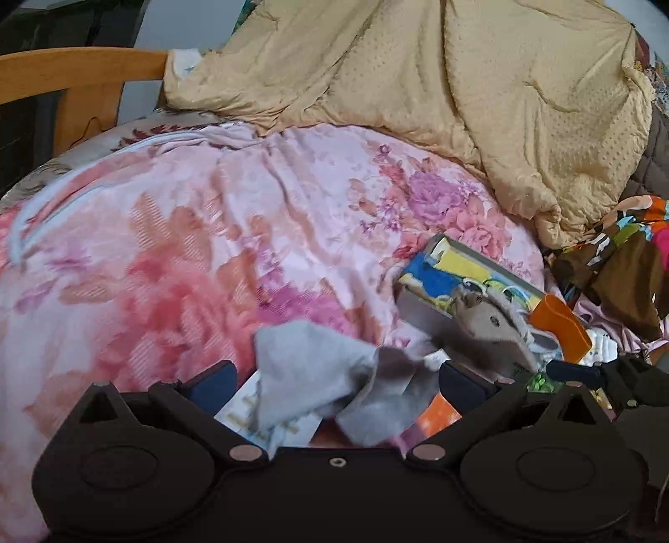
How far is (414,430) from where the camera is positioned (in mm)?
199

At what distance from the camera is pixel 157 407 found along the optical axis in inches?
3.06

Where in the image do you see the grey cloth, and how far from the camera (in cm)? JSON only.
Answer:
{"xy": [318, 376], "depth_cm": 18.3}

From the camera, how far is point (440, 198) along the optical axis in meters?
0.571

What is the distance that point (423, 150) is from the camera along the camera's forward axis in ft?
2.000

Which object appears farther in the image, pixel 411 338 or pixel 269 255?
pixel 411 338

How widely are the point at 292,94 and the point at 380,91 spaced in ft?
0.643

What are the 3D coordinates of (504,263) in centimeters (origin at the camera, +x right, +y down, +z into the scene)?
(33.7, -5.0, 57.4)

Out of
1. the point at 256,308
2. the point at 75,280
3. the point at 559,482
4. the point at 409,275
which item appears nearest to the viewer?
the point at 559,482

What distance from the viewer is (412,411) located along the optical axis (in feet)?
0.648

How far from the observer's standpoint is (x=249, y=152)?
37.9 cm

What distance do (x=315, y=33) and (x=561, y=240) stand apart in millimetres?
839

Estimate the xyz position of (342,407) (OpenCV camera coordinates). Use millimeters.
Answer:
(2, 74, 184)

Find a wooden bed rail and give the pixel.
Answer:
(75,75)

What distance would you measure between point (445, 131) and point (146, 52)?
617mm

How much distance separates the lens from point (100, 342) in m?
0.117

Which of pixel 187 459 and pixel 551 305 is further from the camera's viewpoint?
pixel 551 305

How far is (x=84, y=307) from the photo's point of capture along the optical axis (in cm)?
11.6

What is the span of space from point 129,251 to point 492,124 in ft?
2.744
